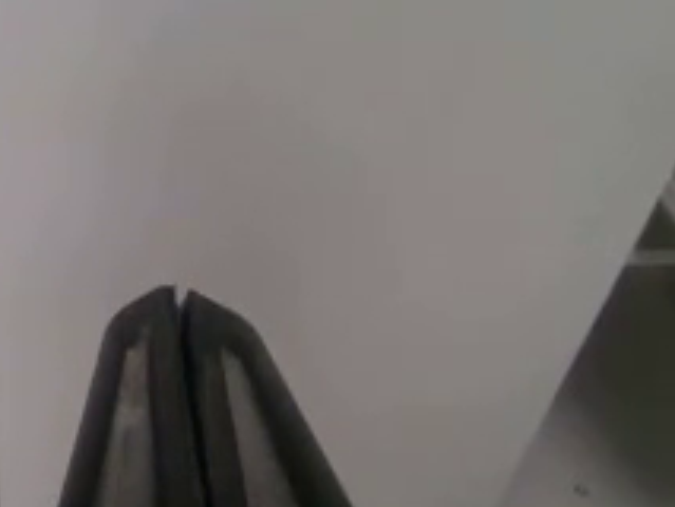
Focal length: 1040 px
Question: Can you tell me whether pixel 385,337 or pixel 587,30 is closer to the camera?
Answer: Pixel 587,30

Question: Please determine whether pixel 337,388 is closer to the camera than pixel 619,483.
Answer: Yes

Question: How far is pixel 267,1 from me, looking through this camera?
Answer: 0.256 m

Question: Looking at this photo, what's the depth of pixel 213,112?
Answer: 0.271 m

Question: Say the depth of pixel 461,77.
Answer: 0.284 m

